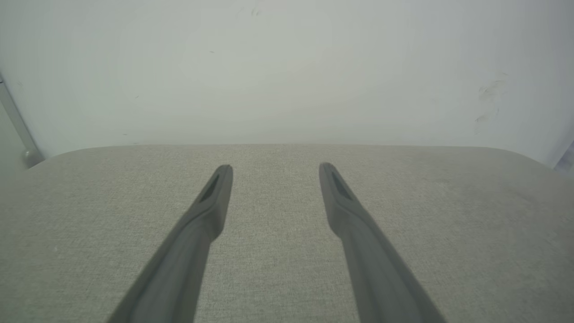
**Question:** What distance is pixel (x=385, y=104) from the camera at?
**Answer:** 66.2 centimetres

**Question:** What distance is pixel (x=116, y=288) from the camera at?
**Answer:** 18.7 centimetres

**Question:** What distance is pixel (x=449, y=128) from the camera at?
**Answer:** 72.7 centimetres

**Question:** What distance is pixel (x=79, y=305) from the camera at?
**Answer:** 17.2 centimetres

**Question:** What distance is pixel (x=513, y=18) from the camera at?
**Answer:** 58.0 centimetres

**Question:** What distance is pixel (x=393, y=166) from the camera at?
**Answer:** 40.0 centimetres

